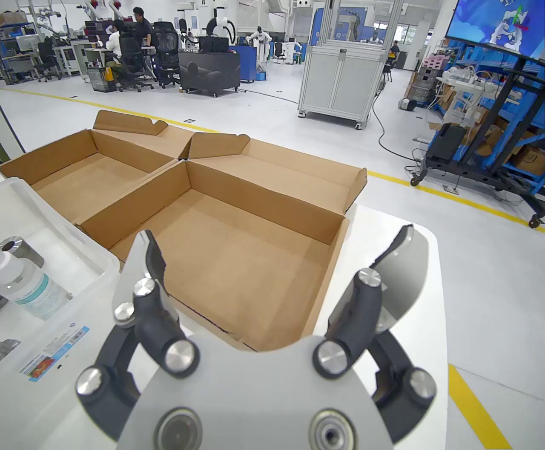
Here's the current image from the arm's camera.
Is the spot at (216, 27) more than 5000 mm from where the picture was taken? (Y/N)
N
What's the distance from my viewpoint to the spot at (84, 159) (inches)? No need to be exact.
20 in
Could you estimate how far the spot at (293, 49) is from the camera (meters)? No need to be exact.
6.17 m
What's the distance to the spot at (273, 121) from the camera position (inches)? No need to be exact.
108 in
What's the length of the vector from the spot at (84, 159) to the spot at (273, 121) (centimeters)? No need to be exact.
258 cm
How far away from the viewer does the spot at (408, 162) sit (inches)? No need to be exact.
79 in
